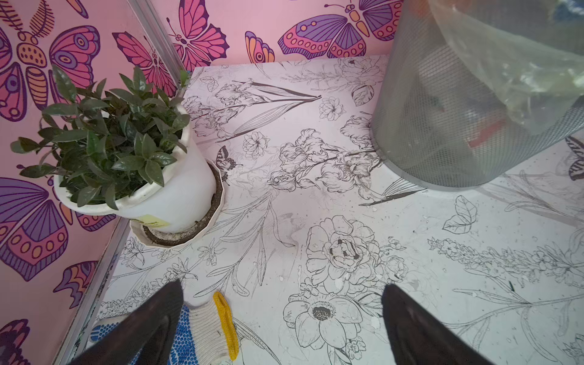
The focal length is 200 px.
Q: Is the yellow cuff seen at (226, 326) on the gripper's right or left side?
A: left
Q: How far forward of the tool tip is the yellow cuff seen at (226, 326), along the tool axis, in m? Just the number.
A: 0.095
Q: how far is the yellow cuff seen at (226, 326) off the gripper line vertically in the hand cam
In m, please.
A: down 0.193
